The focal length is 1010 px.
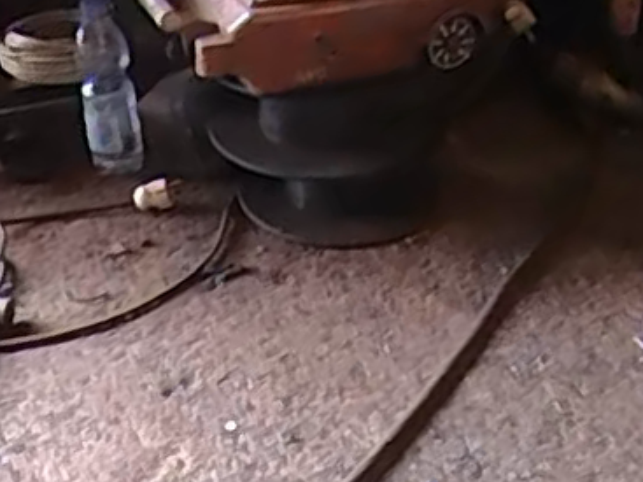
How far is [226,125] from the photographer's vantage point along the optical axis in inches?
49.70

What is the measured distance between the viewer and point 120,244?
4.075 feet

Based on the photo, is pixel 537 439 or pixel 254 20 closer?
pixel 537 439

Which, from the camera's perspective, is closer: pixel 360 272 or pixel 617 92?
pixel 360 272

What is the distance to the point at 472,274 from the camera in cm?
119.7

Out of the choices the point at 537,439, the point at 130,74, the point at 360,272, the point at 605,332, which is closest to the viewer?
the point at 537,439

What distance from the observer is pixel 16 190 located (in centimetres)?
134.4

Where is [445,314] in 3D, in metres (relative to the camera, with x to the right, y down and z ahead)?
(0.139, 0.082, 1.121)

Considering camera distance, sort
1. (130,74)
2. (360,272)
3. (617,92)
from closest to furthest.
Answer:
(360,272) → (130,74) → (617,92)

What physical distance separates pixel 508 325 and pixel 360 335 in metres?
0.164

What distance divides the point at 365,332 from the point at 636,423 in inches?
11.96

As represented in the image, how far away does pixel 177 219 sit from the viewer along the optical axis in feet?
4.241

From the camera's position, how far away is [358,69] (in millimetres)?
1219

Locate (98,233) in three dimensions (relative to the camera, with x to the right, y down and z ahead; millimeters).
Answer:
(-271, -9, 1263)

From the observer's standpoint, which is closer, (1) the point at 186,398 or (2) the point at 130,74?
(1) the point at 186,398

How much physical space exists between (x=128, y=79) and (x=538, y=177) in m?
0.598

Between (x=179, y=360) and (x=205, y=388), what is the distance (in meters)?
0.056

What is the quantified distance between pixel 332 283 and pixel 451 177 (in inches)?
10.34

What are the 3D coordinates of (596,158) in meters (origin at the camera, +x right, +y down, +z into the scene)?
(0.407, -0.122, 1.466)

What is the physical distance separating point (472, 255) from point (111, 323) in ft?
1.411

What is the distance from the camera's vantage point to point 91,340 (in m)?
1.087

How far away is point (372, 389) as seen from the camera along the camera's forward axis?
3.343 ft

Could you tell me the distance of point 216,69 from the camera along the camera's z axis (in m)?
1.099
